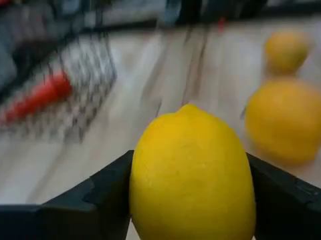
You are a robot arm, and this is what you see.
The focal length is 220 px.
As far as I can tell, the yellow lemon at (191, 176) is 6.8cm from the camera.
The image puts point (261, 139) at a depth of 22.5cm.
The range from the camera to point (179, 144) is 7.4cm.
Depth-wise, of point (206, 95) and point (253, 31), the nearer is point (206, 95).
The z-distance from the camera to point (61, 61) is 55.8cm.
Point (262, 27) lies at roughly 47.8cm from the camera.
